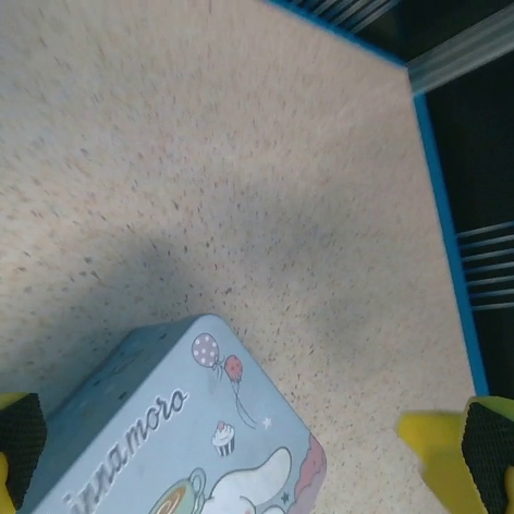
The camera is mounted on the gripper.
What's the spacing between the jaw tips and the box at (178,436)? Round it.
11 cm
